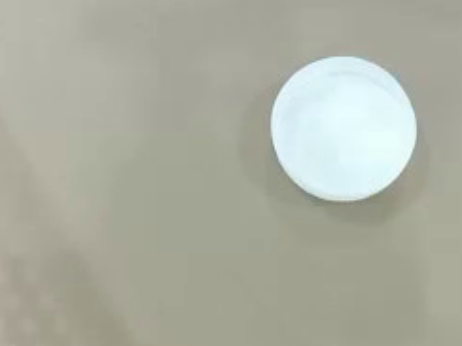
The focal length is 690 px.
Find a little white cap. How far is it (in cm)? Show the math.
Pixel: (341, 127)
Edges: (271, 129), (415, 129)
Apparent span = 415 − 271 = 144 px
Real span ≈ 5.4 cm
Distance from the camera = focal length × real span / apparent span = 690 × 5.4 / 144 = 25.9 cm
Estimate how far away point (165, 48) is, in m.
0.27
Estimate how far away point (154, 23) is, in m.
0.27
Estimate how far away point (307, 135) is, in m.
0.25
